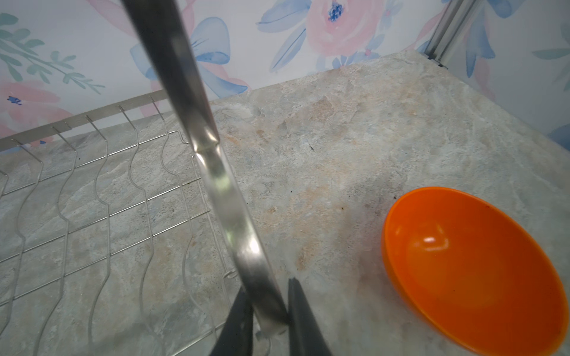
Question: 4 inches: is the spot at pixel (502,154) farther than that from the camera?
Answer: Yep

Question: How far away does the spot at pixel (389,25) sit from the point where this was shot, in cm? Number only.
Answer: 36.7

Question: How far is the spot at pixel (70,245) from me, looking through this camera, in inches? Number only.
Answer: 8.8

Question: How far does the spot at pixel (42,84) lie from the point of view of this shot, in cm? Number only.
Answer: 27.4

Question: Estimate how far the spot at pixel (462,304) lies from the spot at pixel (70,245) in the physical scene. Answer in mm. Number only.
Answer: 384

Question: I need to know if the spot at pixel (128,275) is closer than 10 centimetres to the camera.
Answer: Nope

